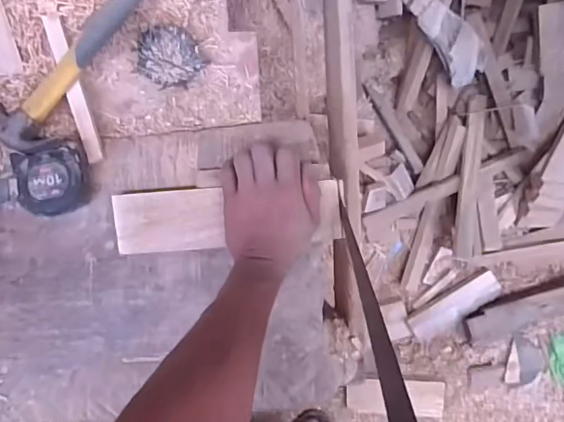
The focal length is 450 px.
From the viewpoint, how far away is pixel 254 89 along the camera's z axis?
59.8 cm

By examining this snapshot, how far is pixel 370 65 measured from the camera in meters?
1.182

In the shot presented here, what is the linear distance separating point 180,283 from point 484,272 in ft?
3.067

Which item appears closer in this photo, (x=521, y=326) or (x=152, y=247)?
(x=152, y=247)

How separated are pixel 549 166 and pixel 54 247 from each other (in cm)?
107.7

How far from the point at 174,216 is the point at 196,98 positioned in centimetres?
16.5

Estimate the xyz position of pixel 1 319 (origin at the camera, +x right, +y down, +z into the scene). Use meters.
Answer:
(-0.347, 0.134, 0.541)

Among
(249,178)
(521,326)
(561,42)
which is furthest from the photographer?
(521,326)

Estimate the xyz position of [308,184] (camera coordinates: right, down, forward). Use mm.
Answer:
(29, -32, 527)

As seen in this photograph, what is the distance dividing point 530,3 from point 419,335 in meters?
0.878

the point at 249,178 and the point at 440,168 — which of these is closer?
the point at 249,178

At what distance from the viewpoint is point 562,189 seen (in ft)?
3.822

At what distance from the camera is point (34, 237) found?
542mm

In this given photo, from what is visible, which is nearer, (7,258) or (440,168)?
(7,258)

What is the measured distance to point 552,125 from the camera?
125.4cm

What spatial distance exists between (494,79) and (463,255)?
0.472 meters

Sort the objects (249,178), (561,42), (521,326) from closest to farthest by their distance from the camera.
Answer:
1. (249,178)
2. (561,42)
3. (521,326)

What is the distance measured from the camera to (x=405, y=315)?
1228 mm

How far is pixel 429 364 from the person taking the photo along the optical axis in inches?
50.11

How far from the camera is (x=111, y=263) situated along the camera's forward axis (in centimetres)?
55.3

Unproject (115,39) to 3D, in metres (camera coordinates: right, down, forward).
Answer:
(-0.219, -0.225, 0.566)

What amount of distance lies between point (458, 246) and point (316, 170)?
0.685 meters

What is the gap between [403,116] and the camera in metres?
1.242
